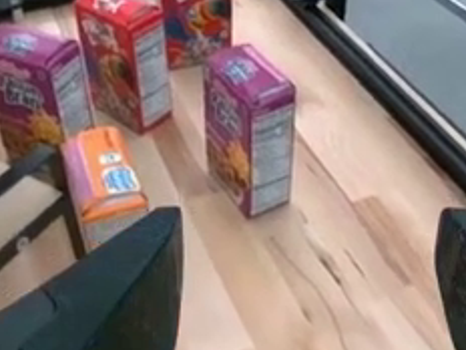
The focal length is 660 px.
Prompt: Which direction, right or left, would a robot push the magenta-pink printed cereal box at pixel (248, 85) to get it to the red cereal box at pixel (117, 19)?
Response: Left.

Prompt: Where the magenta box at pixel (33, 63) currently is, that's where the orange box at pixel (105, 186) should go; what's the move in the camera's left/right, up/down and forward/back directions?
Response: 0.081 meters left, 0.084 meters up, 0.111 meters forward.

Prompt: In this photo, which way must the red cereal box at pixel (117, 19) travel vertically to reach the orange box at pixel (105, 186): up or down?
Response: Down.

Prompt: Looking at the frame, which way is the red cereal box at pixel (117, 19) from the magenta-pink printed cereal box at pixel (248, 85), up or down?
Response: Up.

